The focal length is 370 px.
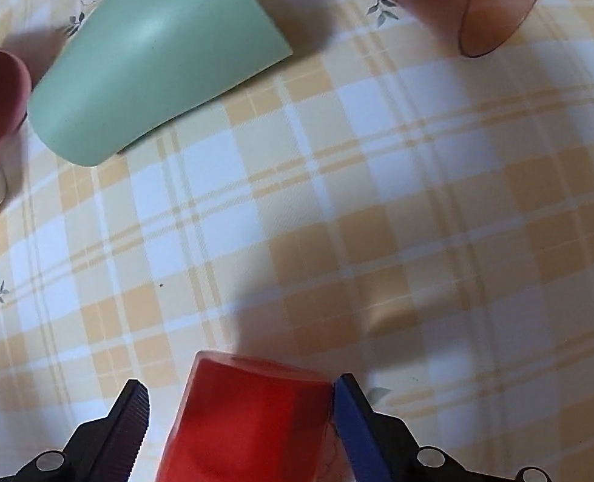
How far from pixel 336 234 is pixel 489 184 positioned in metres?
0.068

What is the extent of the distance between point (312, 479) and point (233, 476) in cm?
3.0

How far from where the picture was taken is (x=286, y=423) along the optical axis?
0.099m

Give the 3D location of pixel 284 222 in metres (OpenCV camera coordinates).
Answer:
(-0.005, -0.007, 0.153)

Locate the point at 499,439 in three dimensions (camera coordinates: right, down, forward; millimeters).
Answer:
(88, 77, 124)

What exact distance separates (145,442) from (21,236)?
14.6 cm

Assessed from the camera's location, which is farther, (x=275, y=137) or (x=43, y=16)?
(x=43, y=16)

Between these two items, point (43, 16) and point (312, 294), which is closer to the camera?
point (312, 294)

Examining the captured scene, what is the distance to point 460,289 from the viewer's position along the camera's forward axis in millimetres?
136

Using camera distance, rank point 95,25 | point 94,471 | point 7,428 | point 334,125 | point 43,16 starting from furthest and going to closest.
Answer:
point 43,16
point 7,428
point 334,125
point 95,25
point 94,471

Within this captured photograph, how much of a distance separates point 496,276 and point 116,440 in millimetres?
141

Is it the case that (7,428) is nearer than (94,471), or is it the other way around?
(94,471)

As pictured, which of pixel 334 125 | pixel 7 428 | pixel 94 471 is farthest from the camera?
pixel 7 428

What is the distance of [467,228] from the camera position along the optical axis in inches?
5.46

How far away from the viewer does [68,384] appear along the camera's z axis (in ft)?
0.545

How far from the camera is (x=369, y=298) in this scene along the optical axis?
14.3 cm

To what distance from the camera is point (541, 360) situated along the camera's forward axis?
0.125 metres

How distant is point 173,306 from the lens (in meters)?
0.158

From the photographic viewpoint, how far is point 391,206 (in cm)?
14.6

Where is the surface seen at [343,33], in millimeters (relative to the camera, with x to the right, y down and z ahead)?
(25, -99, 158)

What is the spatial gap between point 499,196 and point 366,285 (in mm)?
67

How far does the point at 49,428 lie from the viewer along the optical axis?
0.167m

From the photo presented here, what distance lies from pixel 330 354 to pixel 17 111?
0.821 ft
